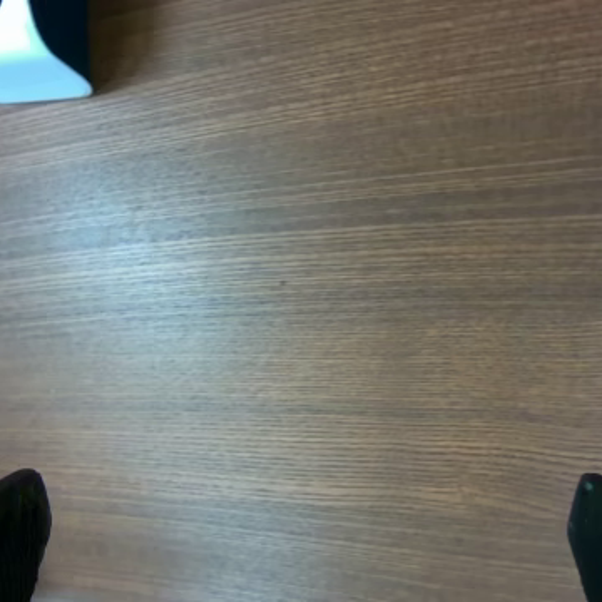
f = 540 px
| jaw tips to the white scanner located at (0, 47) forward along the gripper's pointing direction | 22.9 centimeters |
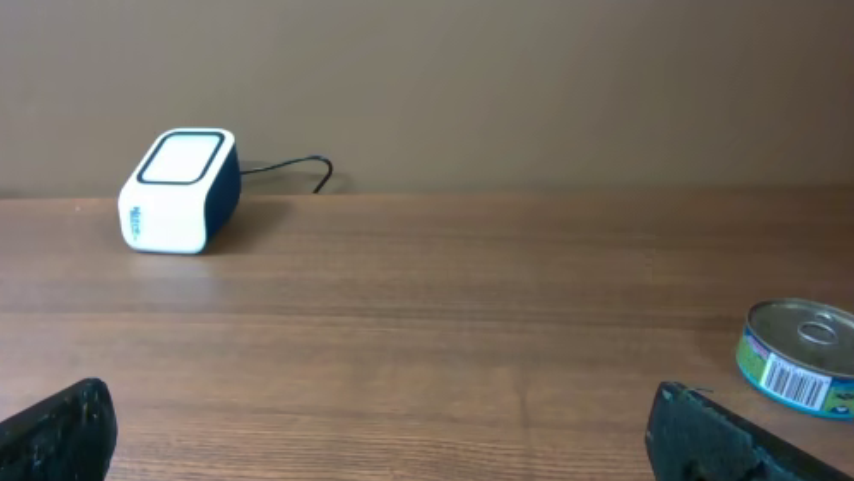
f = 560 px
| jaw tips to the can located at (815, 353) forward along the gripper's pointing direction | 19.3 centimeters |
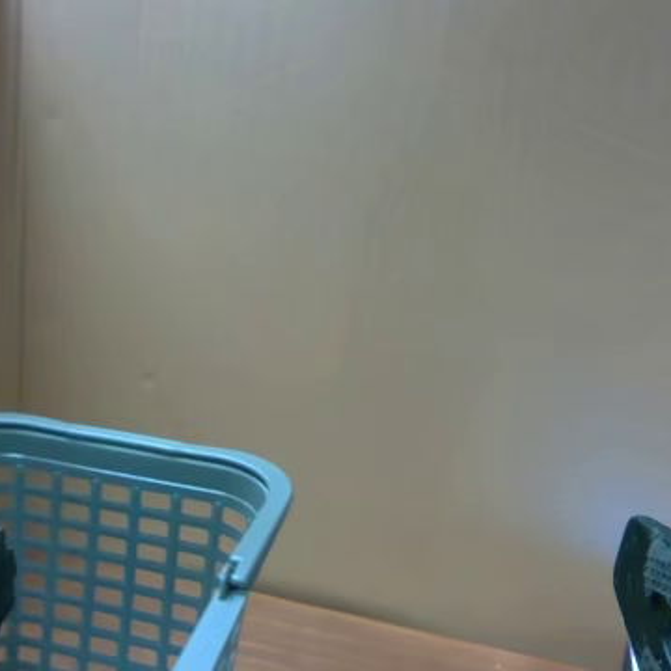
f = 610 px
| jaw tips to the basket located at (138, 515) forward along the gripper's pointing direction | 30.6 centimeters |
